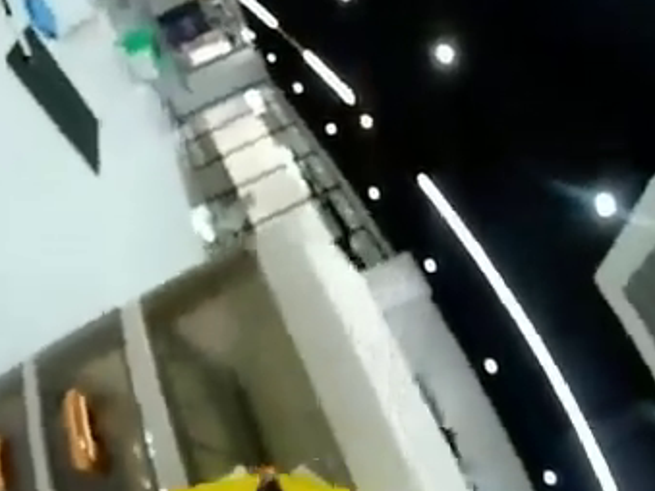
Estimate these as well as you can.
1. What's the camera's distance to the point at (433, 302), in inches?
218
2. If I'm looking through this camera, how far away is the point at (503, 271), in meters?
3.55
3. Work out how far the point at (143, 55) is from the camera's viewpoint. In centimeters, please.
117
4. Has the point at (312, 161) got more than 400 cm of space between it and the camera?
Yes
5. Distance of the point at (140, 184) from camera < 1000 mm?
Yes
